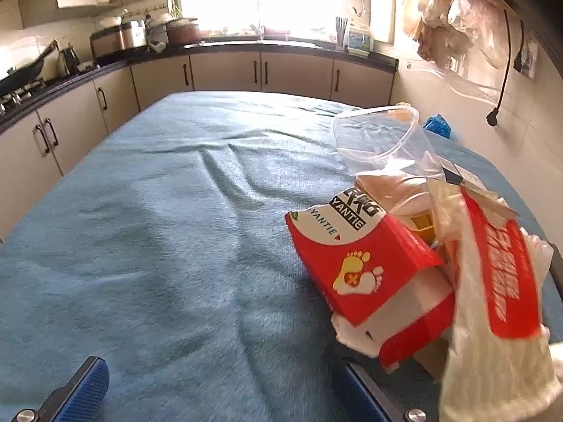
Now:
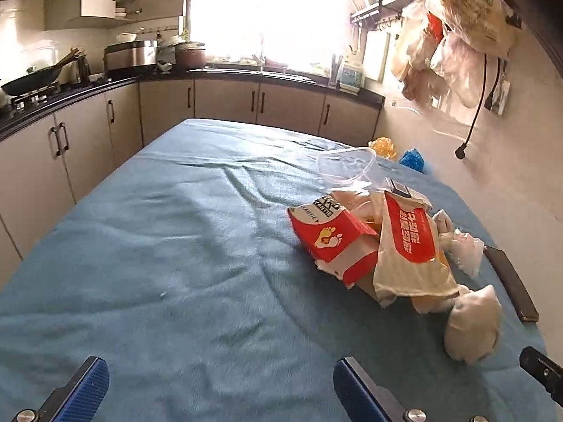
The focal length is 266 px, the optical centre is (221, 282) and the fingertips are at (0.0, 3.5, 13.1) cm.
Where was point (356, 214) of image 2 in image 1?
[399, 217]
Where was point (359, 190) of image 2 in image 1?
[399, 173]
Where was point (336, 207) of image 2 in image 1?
[370, 212]
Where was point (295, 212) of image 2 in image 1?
[300, 222]
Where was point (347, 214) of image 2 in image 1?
[391, 226]
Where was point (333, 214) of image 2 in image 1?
[365, 226]
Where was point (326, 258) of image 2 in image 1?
[352, 316]
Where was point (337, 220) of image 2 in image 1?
[373, 238]
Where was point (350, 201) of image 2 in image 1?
[389, 194]
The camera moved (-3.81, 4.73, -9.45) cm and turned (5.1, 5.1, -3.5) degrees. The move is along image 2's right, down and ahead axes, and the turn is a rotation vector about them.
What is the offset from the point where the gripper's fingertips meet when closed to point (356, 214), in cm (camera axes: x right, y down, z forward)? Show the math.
Same point in image 1: (399, 217)
Lens distortion: large, but it mostly cancels out here
With the camera's turn undone = (399, 217) rotated by (-5.1, -5.1, 3.5) degrees = (367, 254)
Disparity in y = 254 - 214 = 40 px
Pixels from centre = 254 - 282 = -28 px
Depth = (focal length * move down - pixels from centre * move ahead) / disparity = (266 * 4.73 - (-28) * (-9.45)) / 40 = (1258.18 - 264.6) / 40 = 993.58 / 40 = 24.8 cm
Right of the camera ≈ 14.2 cm
Down from the camera ≈ -7.2 cm
Offset = (right, down, depth) - fingertips = (14.2, -7.2, 24.8) - (0.0, 3.5, 13.1) = (14.2, -10.7, 11.7) cm
If I closed now, would that point be between the fingertips? no
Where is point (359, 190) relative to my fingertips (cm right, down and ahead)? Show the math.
Same point in image 1: (399, 173)
Lens distortion: large, but it mostly cancels out here
With the camera's turn undone = (399, 173) rotated by (-5.1, -5.1, 3.5) degrees = (367, 214)
Disparity in y = 214 - 190 = 24 px
Pixels from centre = 214 - 282 = -68 px
Depth = (focal length * move down - pixels from centre * move ahead) / disparity = (266 * 4.73 - (-68) * (-9.45)) / 24 = (1258.18 - 642.6) / 24 = 615.58 / 24 = 25.6 cm
Right of the camera ≈ 15.4 cm
Down from the camera ≈ -10.4 cm
Offset = (right, down, depth) - fingertips = (15.4, -10.4, 25.6) - (0.0, 3.5, 13.1) = (15.4, -13.9, 12.5) cm
If I closed now, would that point be between the fingertips? no
